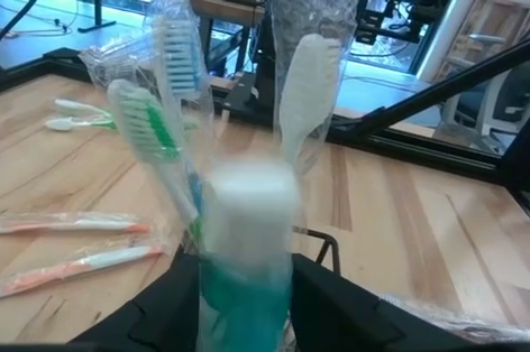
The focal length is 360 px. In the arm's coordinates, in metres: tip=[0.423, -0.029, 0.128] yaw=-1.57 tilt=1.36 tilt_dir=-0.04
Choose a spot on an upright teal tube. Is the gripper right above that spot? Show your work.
Upright teal tube: at (243, 294)
Going straight down, the gripper lands at: (246, 268)
Error right in the image ≈ -0.003 m
Error up in the image ≈ -0.014 m
Image right, in the arm's axes = (cos(yaw), sin(yaw)) = (cos(-1.57), sin(-1.57)) = (0.001, -1.000)
Image up, in the arm's axes = (-sin(yaw), cos(yaw)) = (1.000, 0.001)
Move = error right × image right + error up × image up = -0.003 × (0.001, -1.000) + (-0.014) × (1.000, 0.001) = (-0.014, 0.003) m
Target = tip + move = (0.423, -0.029) + (-0.014, 0.003) = (0.409, -0.026) m
Distance to move = √((-0.014)² + 0.003²) = 0.014 m
Lined up (within 0.02 m)? 0.014 < 0.02, so yes
